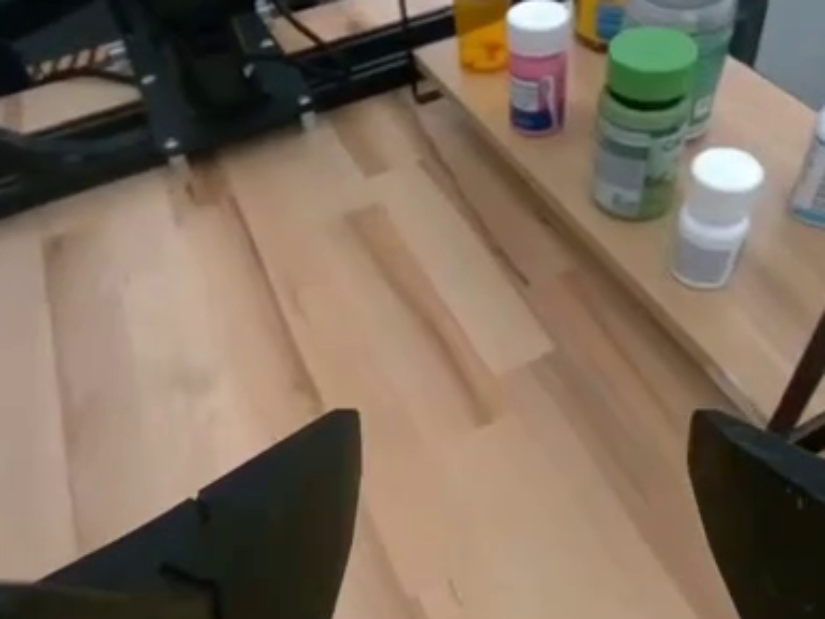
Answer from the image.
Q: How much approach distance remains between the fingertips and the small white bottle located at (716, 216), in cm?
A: ~23.7 cm
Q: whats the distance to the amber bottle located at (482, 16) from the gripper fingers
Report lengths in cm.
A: ~44.7 cm
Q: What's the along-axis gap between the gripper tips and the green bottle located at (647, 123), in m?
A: ~0.276 m
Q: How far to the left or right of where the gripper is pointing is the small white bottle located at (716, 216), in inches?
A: 4.3 in right
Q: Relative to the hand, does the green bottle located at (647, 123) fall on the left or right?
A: right
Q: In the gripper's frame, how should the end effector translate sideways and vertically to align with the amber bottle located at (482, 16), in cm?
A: 0.1 cm left, then 8.2 cm up
